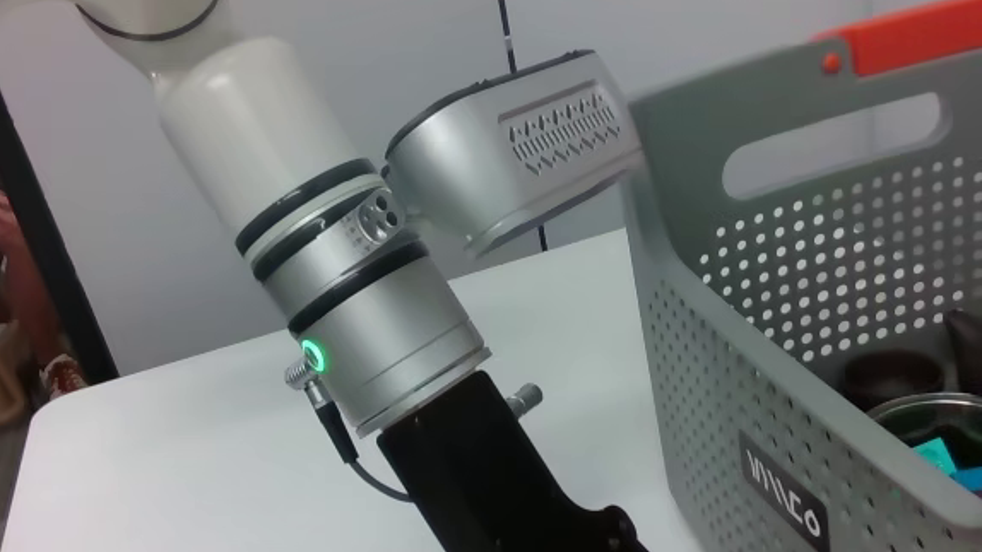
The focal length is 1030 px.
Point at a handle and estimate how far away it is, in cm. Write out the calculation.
Location: (897, 40)
Edges: (898, 13), (911, 66)
Size in pixels = √((911 - 898)² + (66 - 13)²) = 55 px
Real size ≈ 2.5 cm
Depth = focal length × real size / size in pixels = 1030 × 2.5 / 55 = 46.8 cm
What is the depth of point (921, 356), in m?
0.528
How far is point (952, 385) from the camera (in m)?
0.526
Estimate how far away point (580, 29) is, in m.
0.867
